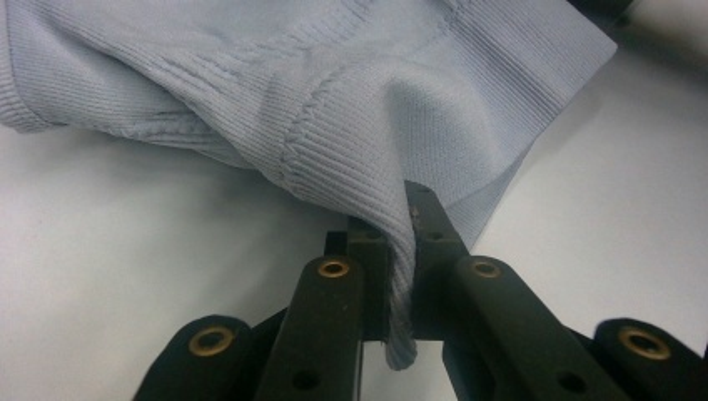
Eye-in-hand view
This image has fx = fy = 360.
distance camera to point (463,361): 7 cm
estimated depth of point (127,184): 13 cm
point (423,157) depth (from camera): 12 cm
point (580,191) vs point (149,60) nearer camera: Point (149,60)
farther of point (703,169) and point (692,37): Point (692,37)
